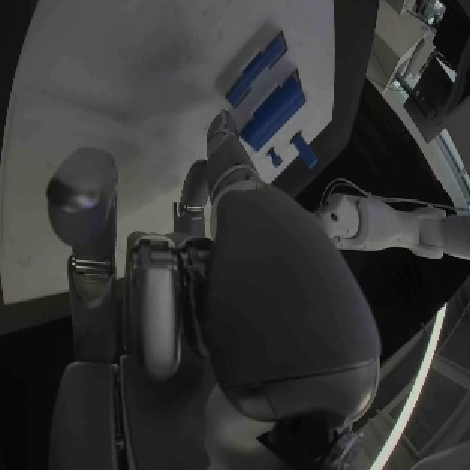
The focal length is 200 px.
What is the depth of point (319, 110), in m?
0.264
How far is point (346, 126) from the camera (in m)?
0.432
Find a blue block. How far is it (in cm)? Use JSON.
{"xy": [279, 45], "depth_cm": 12.0}
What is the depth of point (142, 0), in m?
0.068
